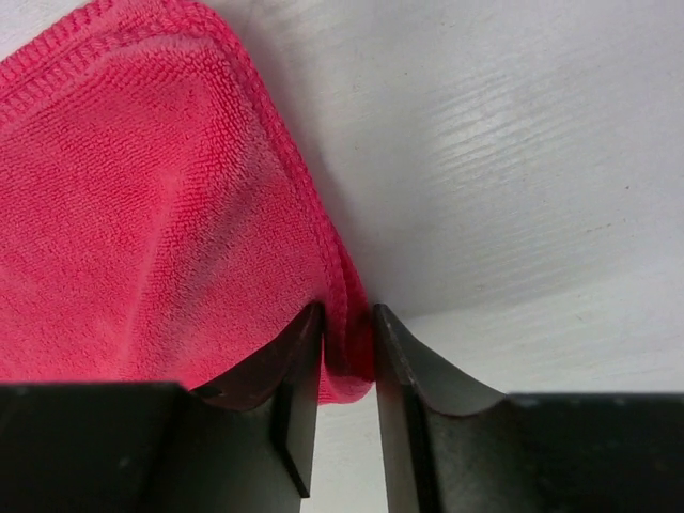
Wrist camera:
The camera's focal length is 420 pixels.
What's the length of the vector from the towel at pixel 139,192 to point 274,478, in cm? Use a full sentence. The estimated distance from point 274,478 to the towel at pixel 139,192 is 10.0 cm.
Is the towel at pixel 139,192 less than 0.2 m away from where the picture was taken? Yes
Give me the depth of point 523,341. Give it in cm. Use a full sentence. In this image, the depth of point 523,341 is roughly 15.5 cm.
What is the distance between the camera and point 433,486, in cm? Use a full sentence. The depth of point 433,486 is 6.0 cm.
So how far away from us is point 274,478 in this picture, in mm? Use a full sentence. Seen from the camera, point 274,478 lies at a depth of 66 mm.
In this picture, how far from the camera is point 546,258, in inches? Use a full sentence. Point 546,258 sits 5.4 in from the camera.
